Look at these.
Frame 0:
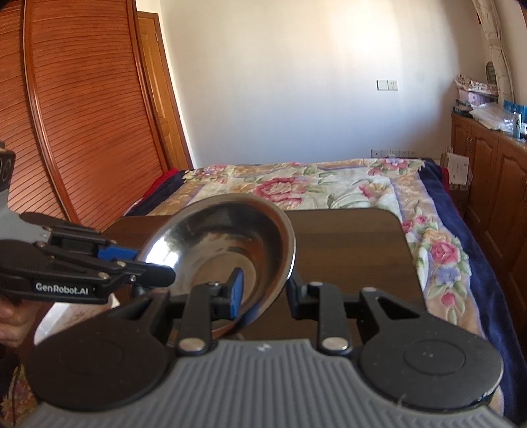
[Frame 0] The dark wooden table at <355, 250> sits 32.4 centimeters from the camera.
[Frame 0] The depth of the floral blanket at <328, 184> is 113.1 centimeters.
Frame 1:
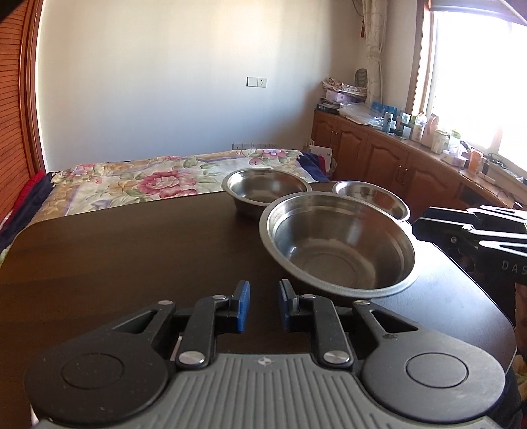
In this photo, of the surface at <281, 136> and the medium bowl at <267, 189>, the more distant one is the surface at <281, 136>.
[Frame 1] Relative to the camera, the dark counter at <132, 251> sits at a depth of 26.9 centimeters.
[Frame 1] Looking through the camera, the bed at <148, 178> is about 102.2 centimeters away.
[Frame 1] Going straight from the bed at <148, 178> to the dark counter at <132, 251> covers 88.2 centimeters.
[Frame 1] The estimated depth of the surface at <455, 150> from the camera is 101.1 centimeters.
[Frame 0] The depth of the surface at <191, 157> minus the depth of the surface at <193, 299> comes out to 232.1 centimeters.
